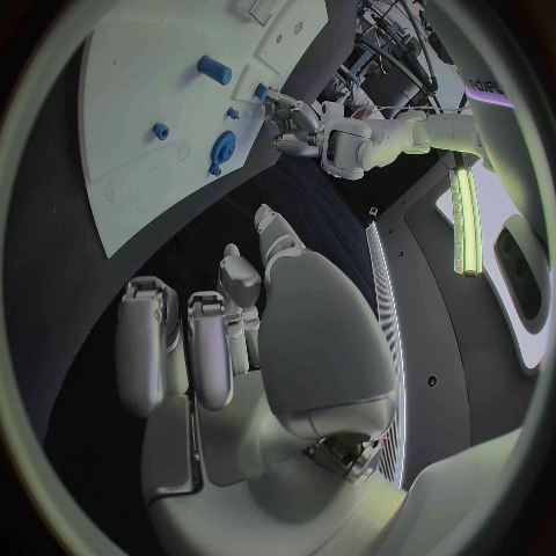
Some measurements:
The depth of the spot at pixel (364, 273) is 2.1 m.
The vector from the spot at pixel (173, 143) to the spot at pixel (336, 217) has a length of 2.2 m.
The spot at pixel (351, 218) sits 2.5 m from the camera.
The spot at pixel (336, 217) is at a depth of 2.0 m.
From where the picture was taken, the spot at pixel (335, 222) is about 1.9 m away.
Along the camera's viewing axis, the spot at pixel (368, 263) is 2.4 m out.
The actual distance between the spot at pixel (368, 263) and the spot at pixel (153, 233) is close to 2.9 m.
